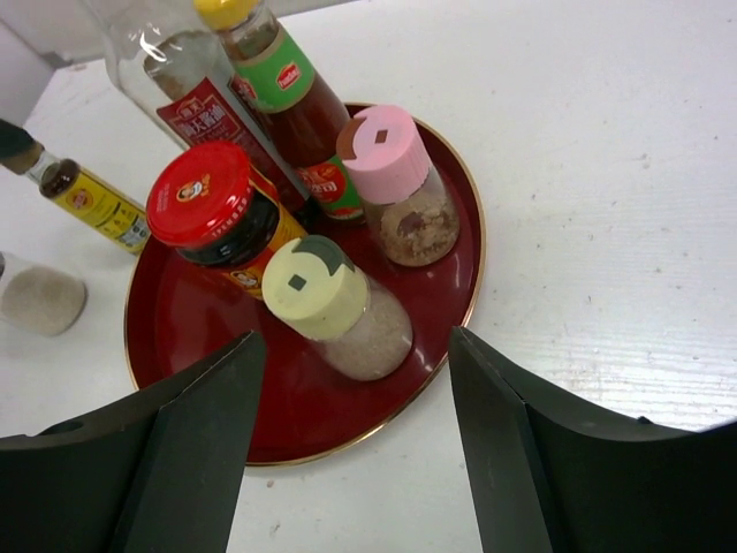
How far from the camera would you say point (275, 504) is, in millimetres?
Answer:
299 millimetres.
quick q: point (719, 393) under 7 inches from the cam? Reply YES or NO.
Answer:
NO.
